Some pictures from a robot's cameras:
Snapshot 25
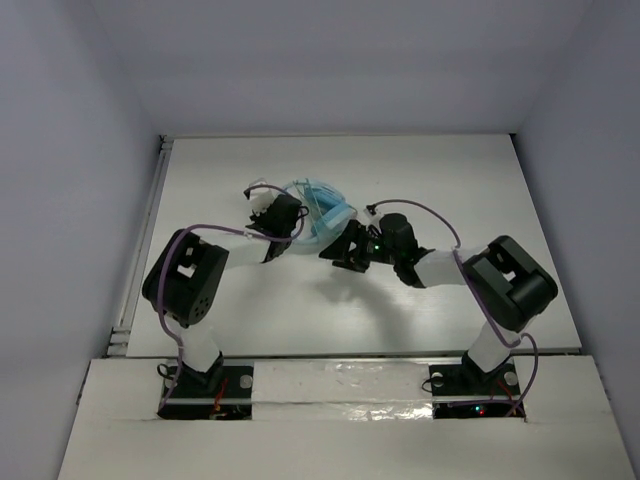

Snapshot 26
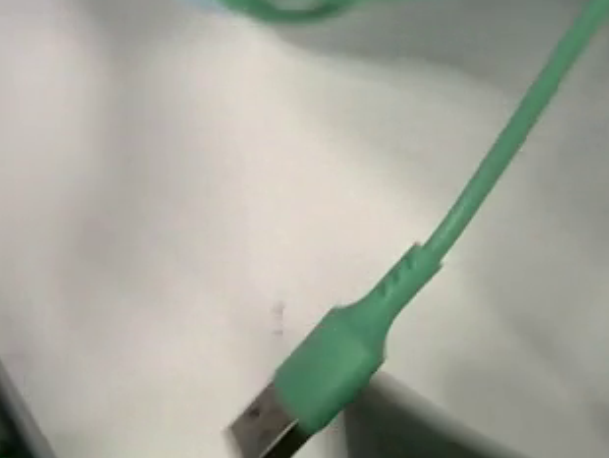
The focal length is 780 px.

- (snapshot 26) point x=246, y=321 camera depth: 24cm
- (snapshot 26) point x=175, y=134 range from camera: 27cm
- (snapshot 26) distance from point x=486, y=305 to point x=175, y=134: 14cm
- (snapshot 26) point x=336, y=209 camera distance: 20cm
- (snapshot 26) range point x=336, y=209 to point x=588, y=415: 8cm
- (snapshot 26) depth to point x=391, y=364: 19cm
